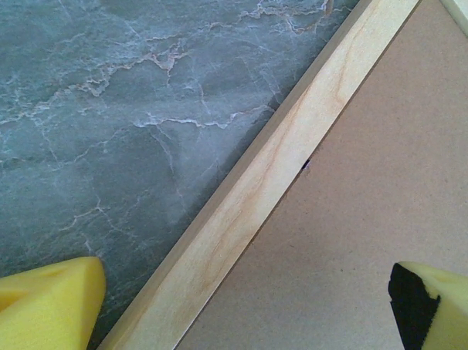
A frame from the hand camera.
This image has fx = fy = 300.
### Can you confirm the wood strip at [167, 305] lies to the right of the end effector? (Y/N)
N

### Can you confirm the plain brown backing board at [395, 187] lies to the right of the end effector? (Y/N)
Y

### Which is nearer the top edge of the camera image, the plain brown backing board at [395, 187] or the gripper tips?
the plain brown backing board at [395, 187]

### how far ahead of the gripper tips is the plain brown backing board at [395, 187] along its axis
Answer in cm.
4.8 cm

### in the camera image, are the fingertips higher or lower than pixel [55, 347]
higher

